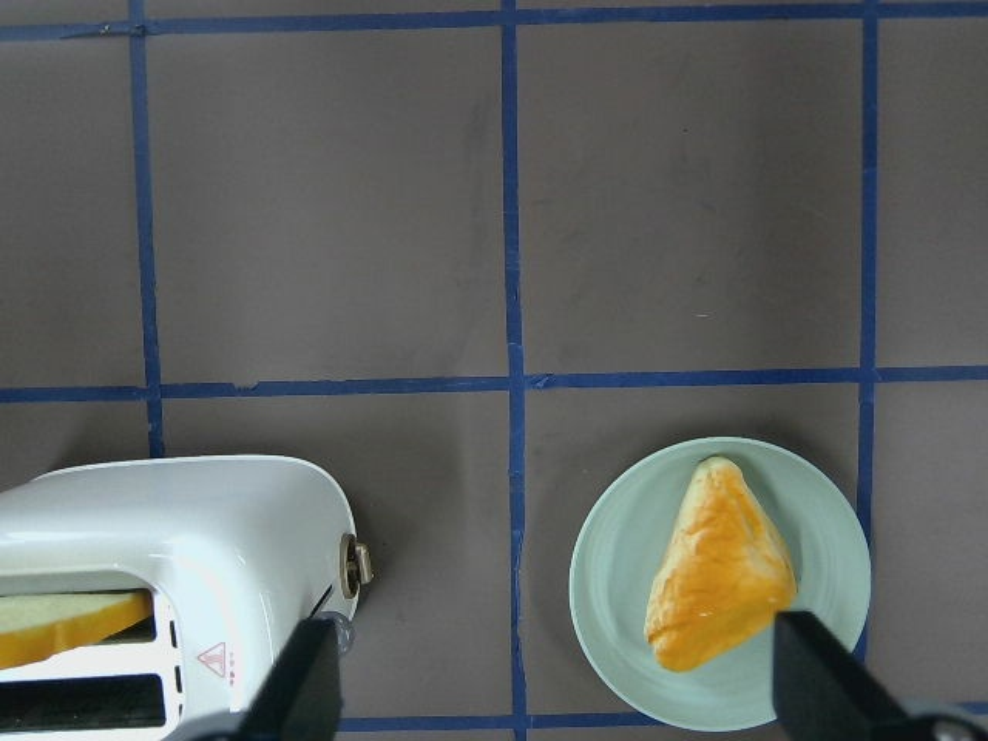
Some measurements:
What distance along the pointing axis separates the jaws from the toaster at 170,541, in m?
0.169 meters.
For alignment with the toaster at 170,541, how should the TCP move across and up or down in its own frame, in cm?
Left 16.4 centimeters, down 3.6 centimeters.
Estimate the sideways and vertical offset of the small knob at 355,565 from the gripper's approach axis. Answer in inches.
Left 4.0 inches, down 3.6 inches.
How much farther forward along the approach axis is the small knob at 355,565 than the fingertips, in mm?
281 millimeters.
